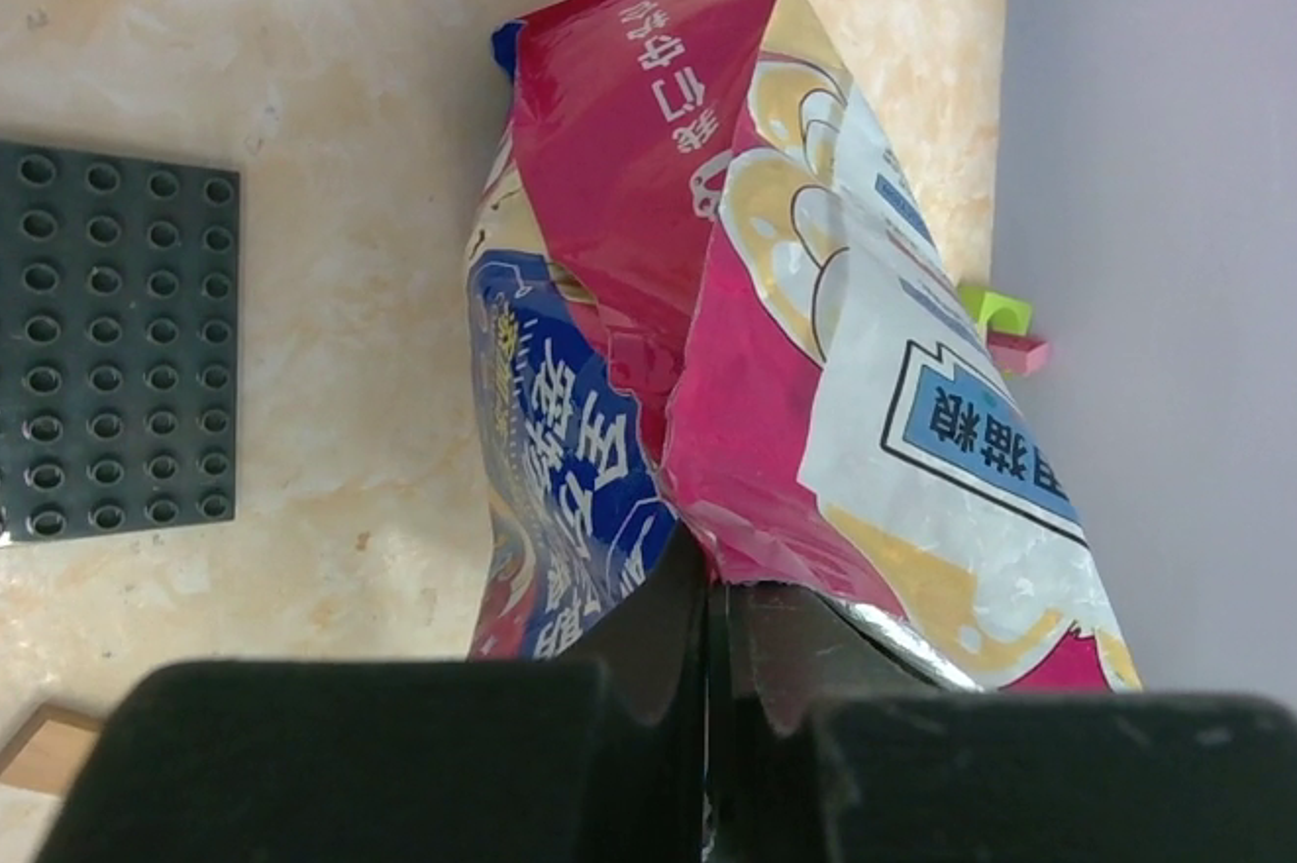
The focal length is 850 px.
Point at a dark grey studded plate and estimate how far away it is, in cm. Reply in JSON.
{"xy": [53, 250], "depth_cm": 26.1}
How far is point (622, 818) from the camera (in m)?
0.040
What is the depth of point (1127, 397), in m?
0.681
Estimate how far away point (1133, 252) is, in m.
0.645
